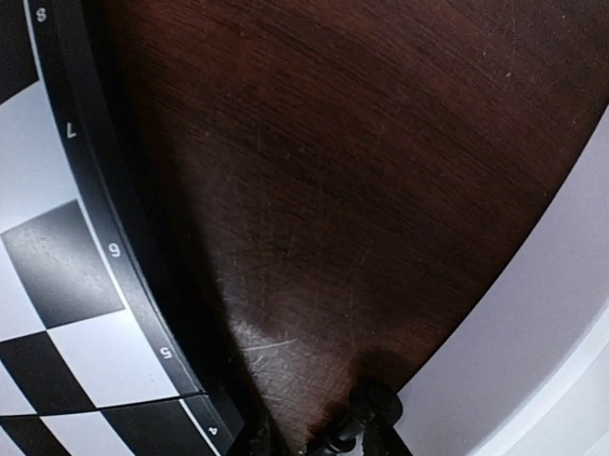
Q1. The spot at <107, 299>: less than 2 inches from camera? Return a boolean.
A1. False

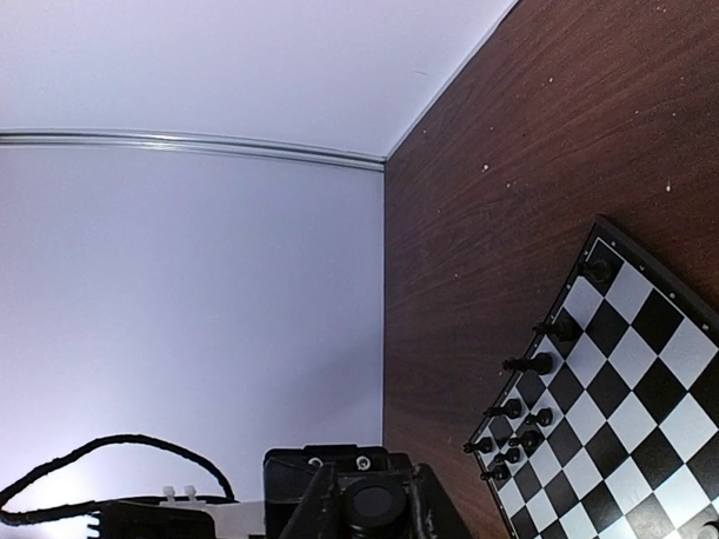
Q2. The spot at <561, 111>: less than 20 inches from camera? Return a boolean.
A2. True

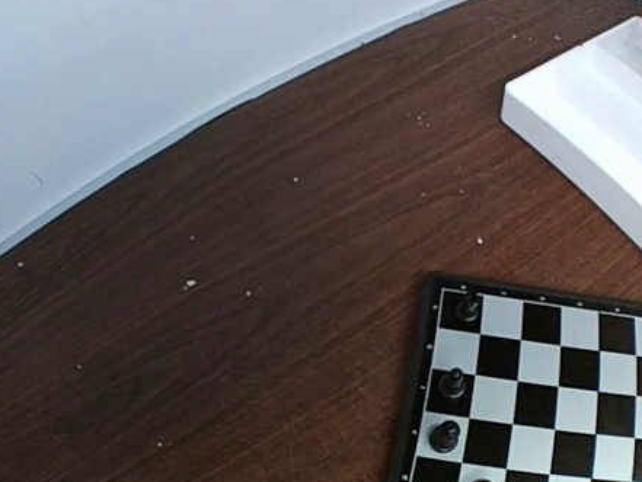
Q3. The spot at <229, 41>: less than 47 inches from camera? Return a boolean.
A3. True

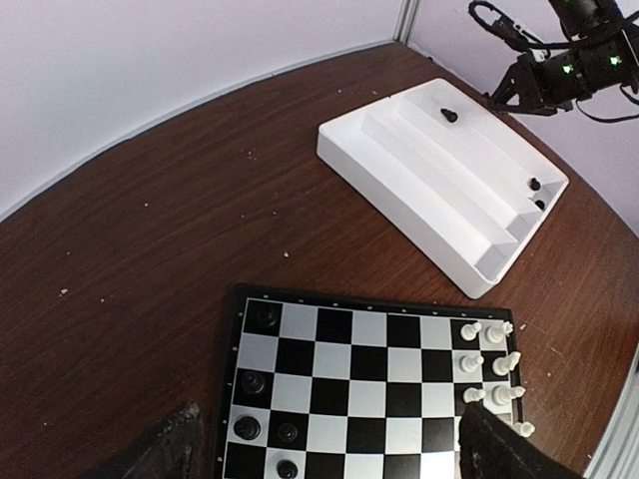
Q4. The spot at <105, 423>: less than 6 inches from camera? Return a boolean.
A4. False

